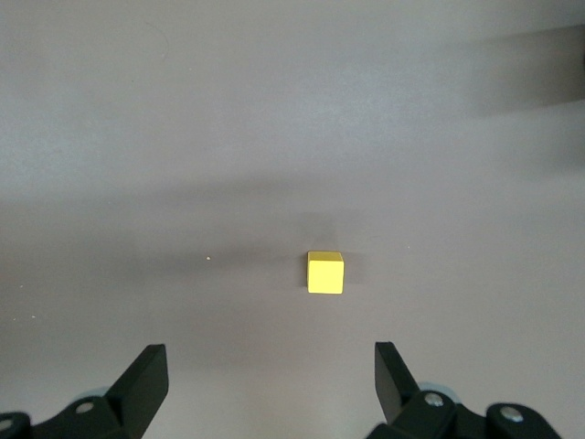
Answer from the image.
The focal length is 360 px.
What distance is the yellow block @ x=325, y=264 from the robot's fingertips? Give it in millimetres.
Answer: 350
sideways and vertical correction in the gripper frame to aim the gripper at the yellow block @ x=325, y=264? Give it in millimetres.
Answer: right 59, then down 43
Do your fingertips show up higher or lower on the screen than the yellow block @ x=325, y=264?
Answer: lower
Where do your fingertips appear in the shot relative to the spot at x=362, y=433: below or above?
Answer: above
